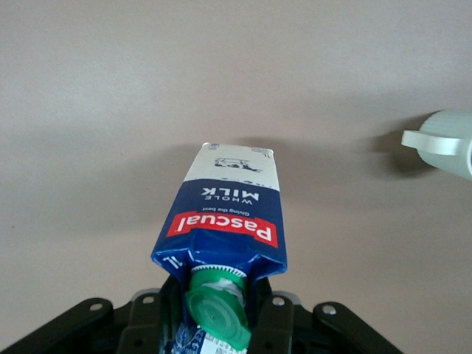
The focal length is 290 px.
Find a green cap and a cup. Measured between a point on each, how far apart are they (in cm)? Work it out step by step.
Green cap: pixel (215, 309), depth ≈ 12.7 cm
Cup: pixel (441, 141), depth ≈ 29.8 cm
Gap across the image ≈ 24.5 cm
Depth gap = 29.8 - 12.7 = 17.1 cm
Distance = √(gap across the image² + depth gap²) = √(24.5² + 17.1²) = 29.9 cm
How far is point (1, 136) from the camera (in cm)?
38.3
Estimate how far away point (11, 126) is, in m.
0.379
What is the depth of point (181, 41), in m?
0.349
